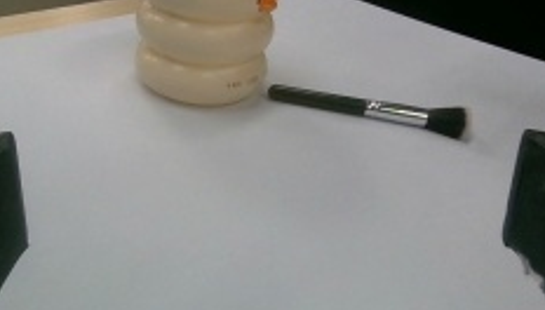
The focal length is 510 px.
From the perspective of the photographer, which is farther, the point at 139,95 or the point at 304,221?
the point at 139,95

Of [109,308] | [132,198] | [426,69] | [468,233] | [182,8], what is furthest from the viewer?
[426,69]

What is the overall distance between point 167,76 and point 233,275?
16.8cm

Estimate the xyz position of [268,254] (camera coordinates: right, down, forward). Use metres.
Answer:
(-0.003, 0.049, 0.258)

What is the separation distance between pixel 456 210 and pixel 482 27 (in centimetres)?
77.8

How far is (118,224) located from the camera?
0.255 metres

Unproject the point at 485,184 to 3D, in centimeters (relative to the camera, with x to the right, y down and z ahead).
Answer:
(13.5, 1.8, 34.8)

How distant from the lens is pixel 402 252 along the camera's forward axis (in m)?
0.278

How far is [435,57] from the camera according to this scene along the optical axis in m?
0.530

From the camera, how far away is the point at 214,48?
340 millimetres

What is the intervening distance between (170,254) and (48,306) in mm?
60

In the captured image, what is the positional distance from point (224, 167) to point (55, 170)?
0.100 metres

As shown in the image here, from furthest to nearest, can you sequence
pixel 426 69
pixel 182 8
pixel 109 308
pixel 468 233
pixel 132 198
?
pixel 426 69, pixel 182 8, pixel 468 233, pixel 132 198, pixel 109 308

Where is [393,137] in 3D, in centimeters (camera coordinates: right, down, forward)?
(8.5, -1.3, 37.9)

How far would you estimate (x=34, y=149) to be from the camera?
292 mm

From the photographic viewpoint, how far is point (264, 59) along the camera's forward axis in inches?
15.15

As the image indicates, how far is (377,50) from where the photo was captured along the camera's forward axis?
52.3 centimetres

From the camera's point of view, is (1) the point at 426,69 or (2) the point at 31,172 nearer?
(2) the point at 31,172

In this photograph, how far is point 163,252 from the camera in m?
0.246

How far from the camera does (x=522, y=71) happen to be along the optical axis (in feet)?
1.740

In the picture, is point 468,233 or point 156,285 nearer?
point 156,285

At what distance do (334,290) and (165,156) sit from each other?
0.428ft

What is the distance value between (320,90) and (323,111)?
0.037m
